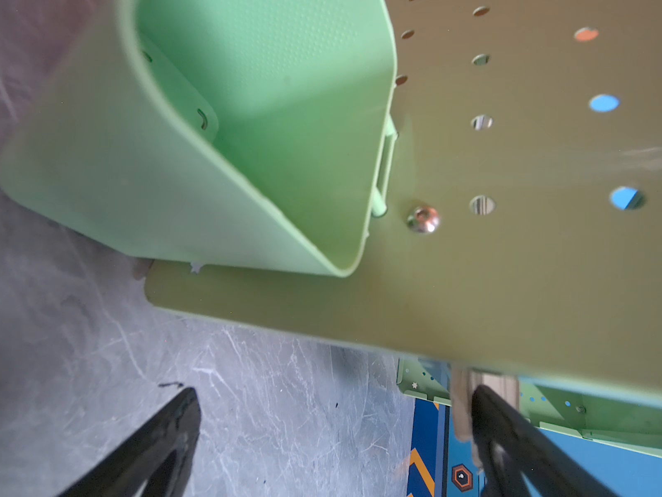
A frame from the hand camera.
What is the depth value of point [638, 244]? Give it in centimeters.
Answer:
Around 6 centimeters
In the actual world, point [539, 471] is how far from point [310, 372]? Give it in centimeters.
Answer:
Around 21 centimeters
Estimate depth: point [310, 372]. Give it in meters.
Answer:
Around 0.25 meters
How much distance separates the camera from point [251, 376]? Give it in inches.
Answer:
Around 7 inches
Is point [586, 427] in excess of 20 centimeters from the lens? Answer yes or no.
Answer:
Yes
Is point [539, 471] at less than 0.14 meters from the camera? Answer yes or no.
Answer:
Yes
